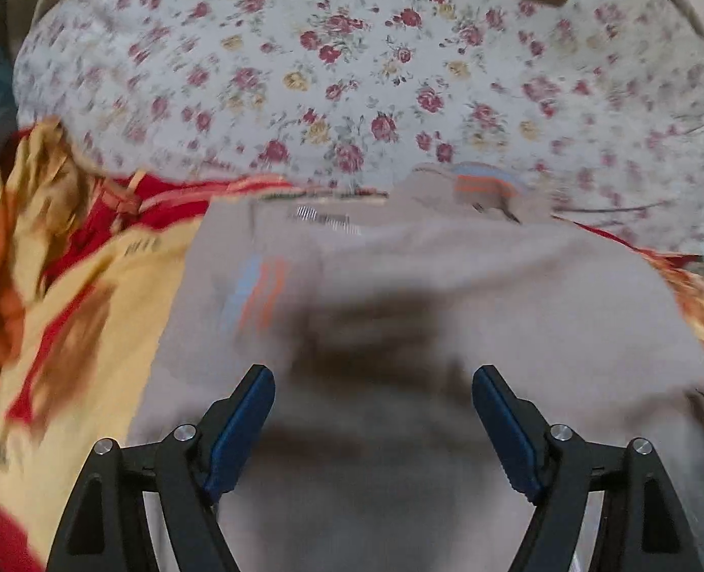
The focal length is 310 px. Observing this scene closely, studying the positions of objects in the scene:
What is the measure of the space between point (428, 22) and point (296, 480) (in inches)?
16.38

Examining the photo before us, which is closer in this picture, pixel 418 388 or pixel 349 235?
pixel 418 388

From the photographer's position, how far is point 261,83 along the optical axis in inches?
10.60

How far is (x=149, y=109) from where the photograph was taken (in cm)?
26.8

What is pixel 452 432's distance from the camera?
0.14 m

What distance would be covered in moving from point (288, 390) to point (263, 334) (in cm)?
3.8

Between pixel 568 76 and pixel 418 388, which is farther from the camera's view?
pixel 568 76

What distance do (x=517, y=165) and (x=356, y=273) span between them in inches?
9.27

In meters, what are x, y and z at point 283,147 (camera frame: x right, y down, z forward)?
(-0.072, -0.141, 0.293)

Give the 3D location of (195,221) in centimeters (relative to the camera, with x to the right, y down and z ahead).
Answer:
(-14.5, -5.9, 25.9)

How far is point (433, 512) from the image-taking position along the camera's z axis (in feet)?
0.38

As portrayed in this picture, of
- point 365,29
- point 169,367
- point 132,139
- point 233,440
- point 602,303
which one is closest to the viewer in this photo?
point 233,440

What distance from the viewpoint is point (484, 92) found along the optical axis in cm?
27.2

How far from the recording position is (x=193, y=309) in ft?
0.56

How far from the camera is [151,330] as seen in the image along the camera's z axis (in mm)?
173

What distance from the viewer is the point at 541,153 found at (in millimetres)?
288

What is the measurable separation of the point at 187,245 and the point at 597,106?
0.52m

